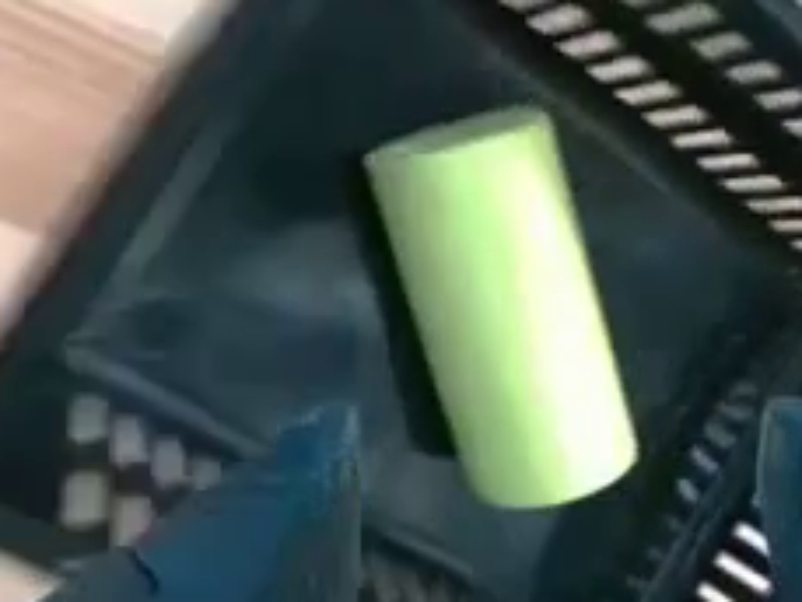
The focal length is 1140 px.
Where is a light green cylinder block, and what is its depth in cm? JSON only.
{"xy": [502, 306], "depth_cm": 18.5}
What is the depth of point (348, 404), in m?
0.198
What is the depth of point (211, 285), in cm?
18.6
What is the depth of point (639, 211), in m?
0.215
